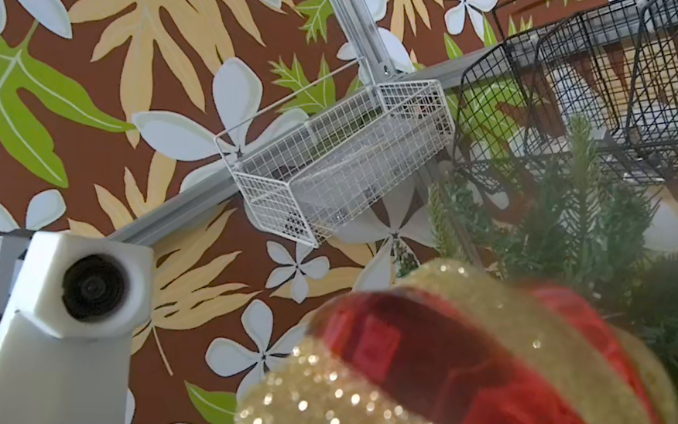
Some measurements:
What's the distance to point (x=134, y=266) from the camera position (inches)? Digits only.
8.1
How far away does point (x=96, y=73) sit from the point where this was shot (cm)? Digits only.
68.6
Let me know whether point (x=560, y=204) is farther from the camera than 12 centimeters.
Yep.
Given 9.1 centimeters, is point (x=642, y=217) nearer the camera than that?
Nope.
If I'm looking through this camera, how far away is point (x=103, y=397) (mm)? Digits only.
204
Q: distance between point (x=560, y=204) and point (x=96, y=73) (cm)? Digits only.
58.9
